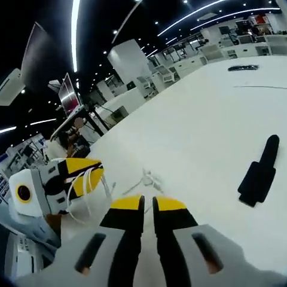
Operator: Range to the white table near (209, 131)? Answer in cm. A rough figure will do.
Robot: 20 centimeters
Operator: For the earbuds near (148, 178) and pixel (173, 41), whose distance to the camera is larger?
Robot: pixel (173, 41)
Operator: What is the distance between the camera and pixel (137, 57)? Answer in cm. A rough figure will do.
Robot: 396 centimeters
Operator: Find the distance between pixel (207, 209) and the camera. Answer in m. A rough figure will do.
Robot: 0.11 meters
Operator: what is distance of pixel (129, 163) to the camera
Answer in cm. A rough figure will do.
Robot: 26 centimeters
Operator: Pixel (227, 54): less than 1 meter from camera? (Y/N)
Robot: N
